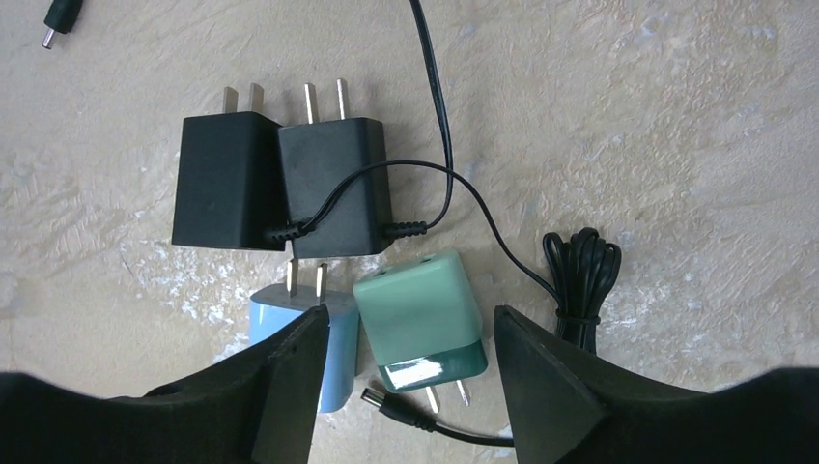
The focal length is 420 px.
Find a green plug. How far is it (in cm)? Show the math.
Position in the image: (419, 313)
Endpoints: (373, 353), (480, 317)
Apparent size = √((480 − 373)² + (353 − 317)²) = 113 px
True size ≈ 4.2 cm
Depth = focal length × true size ÷ apparent size = 420 × 4.2 ÷ 113 = 15.6 cm
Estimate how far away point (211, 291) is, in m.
0.196
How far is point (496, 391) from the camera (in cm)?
18.0
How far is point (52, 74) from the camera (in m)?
0.190
